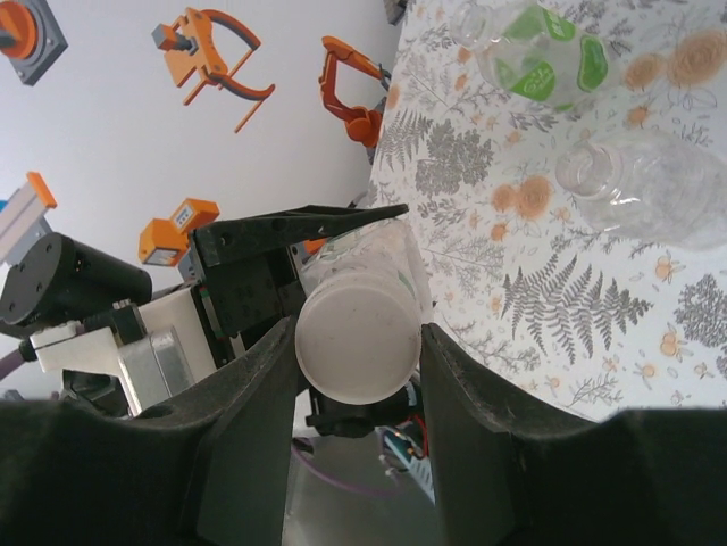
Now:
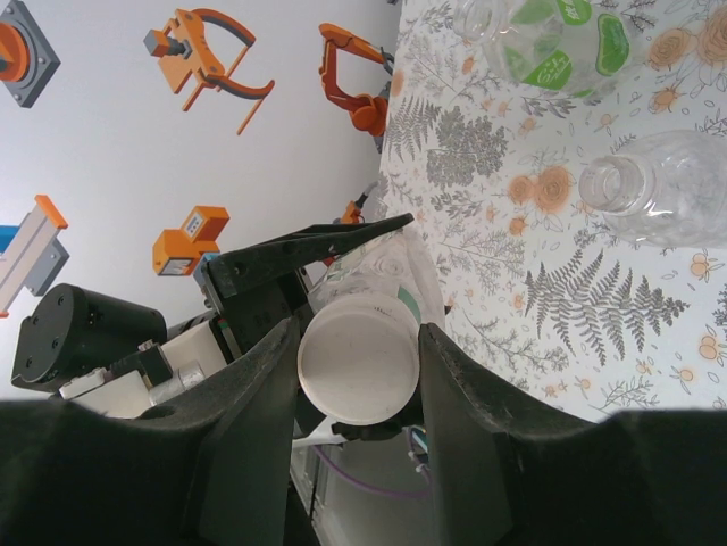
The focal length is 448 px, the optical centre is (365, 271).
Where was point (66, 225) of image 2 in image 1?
[55, 205]
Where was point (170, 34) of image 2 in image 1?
[179, 30]
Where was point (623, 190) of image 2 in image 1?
[594, 173]
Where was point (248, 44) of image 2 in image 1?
[252, 48]
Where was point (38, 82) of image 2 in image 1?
[43, 62]
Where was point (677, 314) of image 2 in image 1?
[642, 313]
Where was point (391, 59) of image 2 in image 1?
[388, 76]
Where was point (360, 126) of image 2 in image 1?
[354, 137]
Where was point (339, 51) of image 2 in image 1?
[339, 63]
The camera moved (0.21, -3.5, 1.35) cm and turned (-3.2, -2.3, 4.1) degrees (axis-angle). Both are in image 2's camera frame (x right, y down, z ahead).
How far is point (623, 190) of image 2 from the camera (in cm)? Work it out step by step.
Same point in image 1: (594, 173)
Lens distortion: small
Without the rotation = (594, 173) rotated by (3.2, 2.3, -4.1) degrees = (612, 127)
Parallax in y = 127 − 190 = -63 px
Pixels from centre = 127 − 271 = -144 px
Depth = (focal length × move down − pixels from centre × move ahead) / parallax = (448 × (-3.5) − (-144) × 1.35) / (-63) = (-1568 − (-194.4)) / (-63) = -1373.6 / (-63) = 21.8 cm
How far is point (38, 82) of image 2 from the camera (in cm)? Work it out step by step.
Same point in image 1: (43, 62)
Lens distortion: small
Without the rotation = (43, 62) rotated by (3.2, 2.3, -4.1) degrees = (47, 60)
Parallax in y = 60 − 82 = -22 px
Pixels from centre = 60 − 271 = -211 px
Depth = (focal length × move down − pixels from centre × move ahead) / parallax = (448 × (-3.5) − (-211) × 1.35) / (-22) = (-1568 − (-284.85)) / (-22) = -1283.15 / (-22) = 58.3 cm
